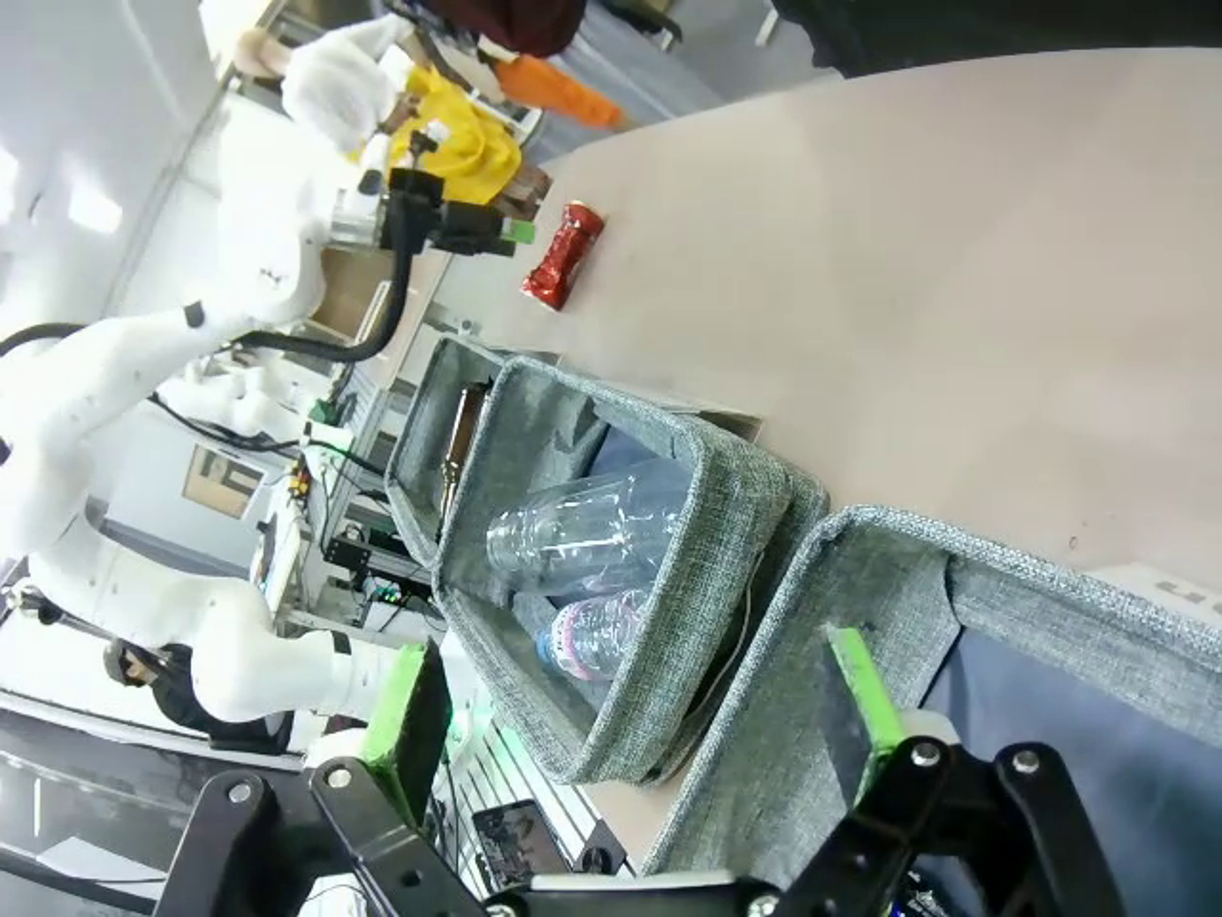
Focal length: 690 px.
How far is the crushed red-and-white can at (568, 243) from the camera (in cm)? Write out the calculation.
Actual size ≈ 12.3 cm
Opposite edges: (540, 300), (588, 206)
Size in pixels = √((588 - 540)² + (300 - 206)²) = 106 px
Depth = focal length × actual size / size in pixels = 690 × 12.3 / 106 = 80.1 cm
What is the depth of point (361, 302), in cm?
246.1
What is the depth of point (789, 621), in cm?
28.2
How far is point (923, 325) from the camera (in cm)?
37.0
